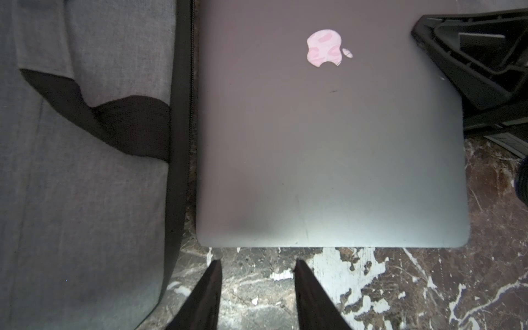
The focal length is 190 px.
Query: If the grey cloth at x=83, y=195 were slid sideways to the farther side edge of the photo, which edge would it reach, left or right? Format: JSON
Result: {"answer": "right"}
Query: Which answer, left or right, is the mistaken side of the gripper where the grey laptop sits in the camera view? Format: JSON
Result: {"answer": "left"}
